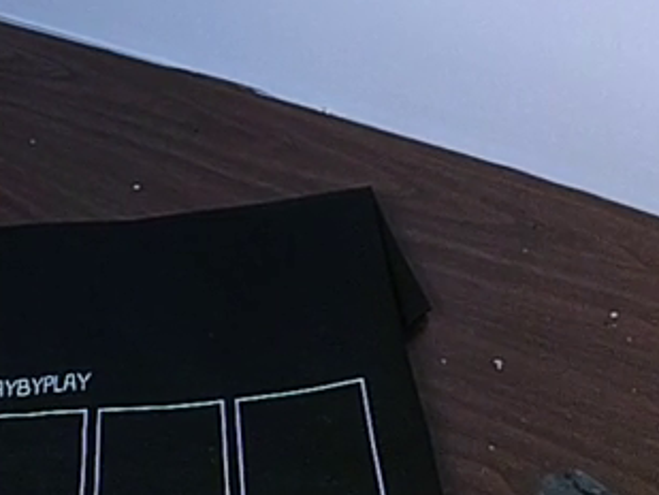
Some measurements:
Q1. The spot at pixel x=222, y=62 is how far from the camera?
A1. 590 mm

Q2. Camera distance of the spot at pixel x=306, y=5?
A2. 513 mm

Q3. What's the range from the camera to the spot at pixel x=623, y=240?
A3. 475 mm

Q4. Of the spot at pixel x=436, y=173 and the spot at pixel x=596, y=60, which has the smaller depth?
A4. the spot at pixel x=596, y=60

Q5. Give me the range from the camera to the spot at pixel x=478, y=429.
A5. 388 mm

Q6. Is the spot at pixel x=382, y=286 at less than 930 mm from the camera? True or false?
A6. true

